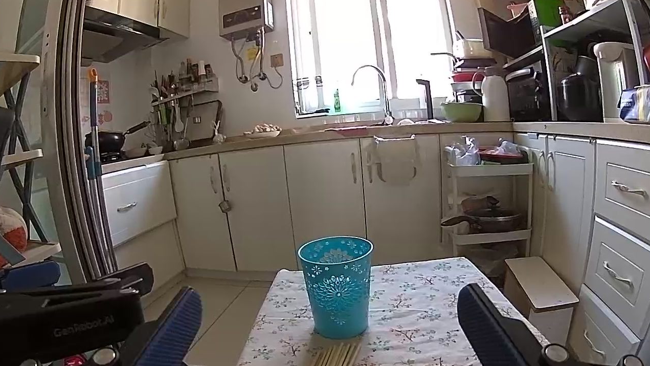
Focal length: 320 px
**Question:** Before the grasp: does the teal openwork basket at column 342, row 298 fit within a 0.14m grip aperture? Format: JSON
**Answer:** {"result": true}

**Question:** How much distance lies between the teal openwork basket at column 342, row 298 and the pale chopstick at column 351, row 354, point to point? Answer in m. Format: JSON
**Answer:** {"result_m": 0.097}

